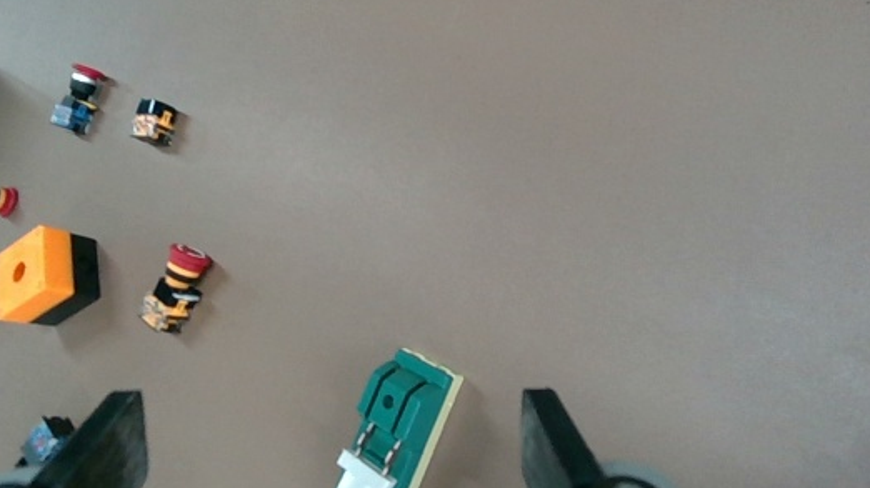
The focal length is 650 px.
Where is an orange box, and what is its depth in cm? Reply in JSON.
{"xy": [47, 270], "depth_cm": 62.1}
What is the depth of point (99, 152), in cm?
74.0
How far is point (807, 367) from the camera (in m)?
0.34
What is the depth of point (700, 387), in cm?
36.8
